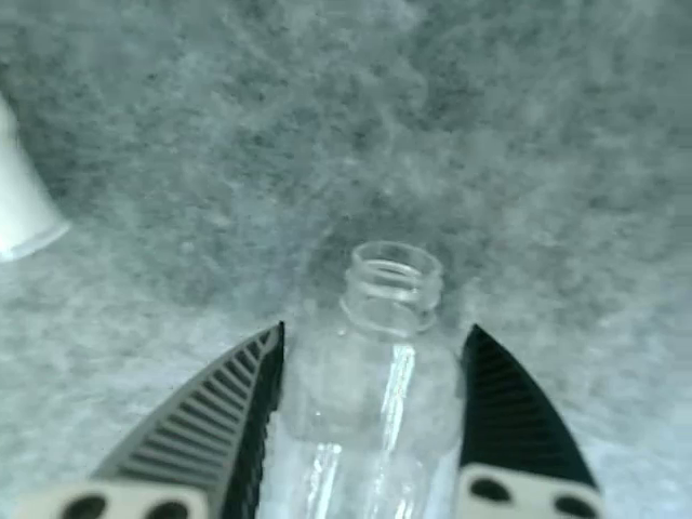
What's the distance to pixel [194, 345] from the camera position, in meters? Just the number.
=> 0.144
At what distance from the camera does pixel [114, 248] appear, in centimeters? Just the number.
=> 12.9
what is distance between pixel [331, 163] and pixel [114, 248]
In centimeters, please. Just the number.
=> 6.1
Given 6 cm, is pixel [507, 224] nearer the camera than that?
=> No.
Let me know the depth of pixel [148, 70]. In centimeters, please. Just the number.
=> 10.9
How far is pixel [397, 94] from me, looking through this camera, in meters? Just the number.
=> 0.114
